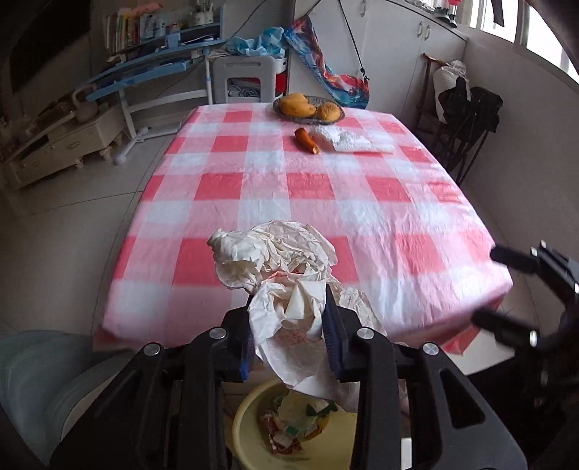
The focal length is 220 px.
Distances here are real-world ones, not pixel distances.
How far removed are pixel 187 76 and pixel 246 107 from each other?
108.7 cm

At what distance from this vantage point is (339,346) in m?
0.071

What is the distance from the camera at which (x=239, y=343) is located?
0.074 m

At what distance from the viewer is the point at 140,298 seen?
0.163 m

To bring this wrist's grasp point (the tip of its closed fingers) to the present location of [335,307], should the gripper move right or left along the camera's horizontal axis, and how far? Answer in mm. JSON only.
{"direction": "right", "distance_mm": 21}

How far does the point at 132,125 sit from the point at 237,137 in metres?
1.322

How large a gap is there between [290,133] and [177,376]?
0.381 meters

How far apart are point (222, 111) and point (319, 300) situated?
0.458 m

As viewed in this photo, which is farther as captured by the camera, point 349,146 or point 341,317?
point 349,146

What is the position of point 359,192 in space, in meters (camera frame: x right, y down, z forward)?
(0.093, -0.055, 0.274)

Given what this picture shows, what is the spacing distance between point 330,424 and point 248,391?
22.2cm

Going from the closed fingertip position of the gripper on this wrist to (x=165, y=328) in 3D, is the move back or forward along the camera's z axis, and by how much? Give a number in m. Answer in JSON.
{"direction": "forward", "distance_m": 0.021}

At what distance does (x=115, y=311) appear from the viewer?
0.490 feet

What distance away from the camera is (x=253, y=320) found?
8.8 cm

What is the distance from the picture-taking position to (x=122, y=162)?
101.7 cm

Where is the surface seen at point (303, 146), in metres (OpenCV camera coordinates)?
(0.024, -0.140, 0.335)

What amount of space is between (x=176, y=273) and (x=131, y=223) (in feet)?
0.327

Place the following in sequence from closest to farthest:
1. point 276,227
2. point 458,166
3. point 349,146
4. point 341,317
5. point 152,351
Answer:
point 152,351
point 341,317
point 276,227
point 349,146
point 458,166

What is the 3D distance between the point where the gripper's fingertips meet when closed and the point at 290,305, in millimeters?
35

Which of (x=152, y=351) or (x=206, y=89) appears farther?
(x=206, y=89)

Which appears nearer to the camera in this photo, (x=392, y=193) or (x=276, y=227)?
(x=276, y=227)

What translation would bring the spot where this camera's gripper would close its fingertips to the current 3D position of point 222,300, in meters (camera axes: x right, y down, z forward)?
(-0.054, 0.020, 0.043)

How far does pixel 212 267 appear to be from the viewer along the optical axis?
7.60 inches

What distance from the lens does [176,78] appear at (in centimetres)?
103.1

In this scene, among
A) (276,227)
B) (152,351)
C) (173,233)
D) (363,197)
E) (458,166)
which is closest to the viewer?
(152,351)

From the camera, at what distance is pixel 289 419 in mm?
357

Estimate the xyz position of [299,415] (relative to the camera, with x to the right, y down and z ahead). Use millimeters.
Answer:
(23, 381, 355)
